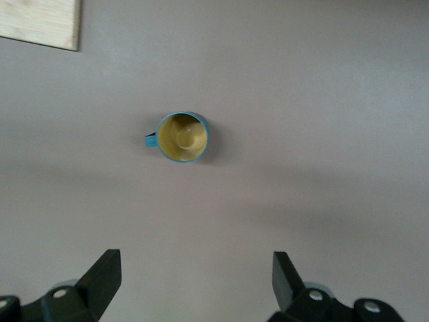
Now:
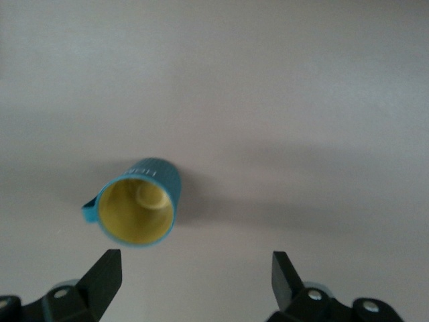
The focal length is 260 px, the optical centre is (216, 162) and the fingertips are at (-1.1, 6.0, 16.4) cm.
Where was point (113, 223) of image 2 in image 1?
[165, 148]
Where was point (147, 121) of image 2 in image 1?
[187, 85]
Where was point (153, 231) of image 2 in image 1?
[190, 156]
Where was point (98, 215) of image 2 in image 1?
[157, 140]
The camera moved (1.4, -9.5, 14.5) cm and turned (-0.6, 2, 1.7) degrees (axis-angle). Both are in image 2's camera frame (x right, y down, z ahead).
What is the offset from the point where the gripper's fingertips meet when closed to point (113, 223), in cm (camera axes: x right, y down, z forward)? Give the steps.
Same point in image 1: (165, 148)
Lens distortion: small
Corrected for the turn = (165, 148) rotated by (0.6, -2, -1.7) degrees = (155, 147)
Shift in y = 147 − 223 = -76 px
Pixels from centre = 147 − 162 = -15 px
Depth = (focal length × move down − pixels from centre × move ahead) / shift = (260 × (-9.5) − (-15) × 14.5) / (-76) = (-2470 − (-217.5)) / (-76) = -2252.5 / (-76) = 29.6 cm
Right of the camera = (x − centre x) × depth / focal length = (113 − 216) × 29.6 / 260 = -11.7 cm
Down from the camera = (y − centre y) × depth / focal length = (223 − 162) × 29.6 / 260 = 6.9 cm
Offset = (right, down, depth) − fingertips = (-11.7, 6.9, 29.6) − (-1.1, 6.0, 16.4) = (-10.6, 0.9, 13.2) cm
Would closing now pinch that exact spot? no
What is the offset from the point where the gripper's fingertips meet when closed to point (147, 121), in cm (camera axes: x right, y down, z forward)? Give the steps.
Same point in image 1: (187, 85)
Lens distortion: small
Corrected for the turn = (187, 85) rotated by (0.6, -2, -1.7) degrees = (175, 83)
Shift in y = 83 − 121 = -38 px
Pixels from centre = 83 − 162 = -79 px
Depth = (focal length × move down − pixels from centre × move ahead) / shift = (260 × (-9.5) − (-79) × 14.5) / (-38) = (-2470 − (-1145.5)) / (-38) = -1324.5 / (-38) = 34.9 cm
Right of the camera = (x − centre x) × depth / focal length = (147 − 216) × 34.9 / 260 = -9.3 cm
Down from the camera = (y − centre y) × depth / focal length = (121 − 162) × 34.9 / 260 = -5.5 cm
Offset = (right, down, depth) − fingertips = (-9.3, -5.5, 34.9) − (-1.1, 6.0, 16.4) = (-8.2, -11.5, 18.5) cm
Would closing now pinch that exact spot? no
